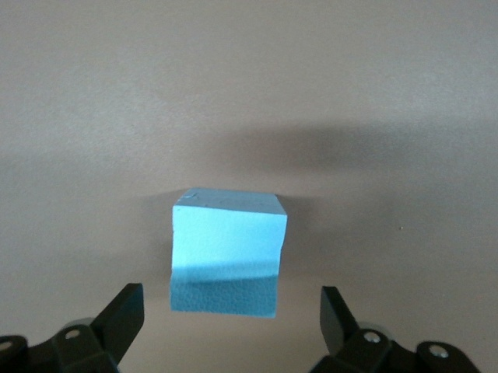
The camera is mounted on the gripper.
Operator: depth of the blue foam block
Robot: About 16.0 cm.
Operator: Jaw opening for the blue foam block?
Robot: About 5.7 cm.
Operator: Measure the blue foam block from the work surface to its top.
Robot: About 6.0 cm.
